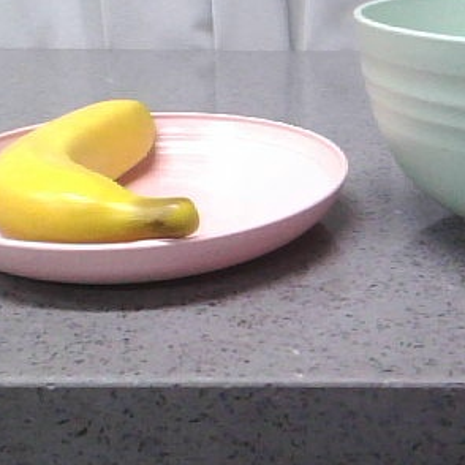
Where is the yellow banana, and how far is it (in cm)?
(60, 182), 28.5 cm
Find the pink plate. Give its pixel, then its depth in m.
(257, 179), 0.429 m
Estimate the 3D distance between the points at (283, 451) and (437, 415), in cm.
5.3
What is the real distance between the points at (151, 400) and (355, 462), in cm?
7.1
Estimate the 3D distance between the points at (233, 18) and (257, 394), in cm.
64.6
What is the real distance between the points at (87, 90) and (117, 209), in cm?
63.1
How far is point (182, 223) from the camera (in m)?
0.28
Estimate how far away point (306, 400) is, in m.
0.25
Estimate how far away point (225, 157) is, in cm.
44.9
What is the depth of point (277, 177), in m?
0.42
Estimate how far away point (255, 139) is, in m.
0.45
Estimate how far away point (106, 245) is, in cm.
27.9
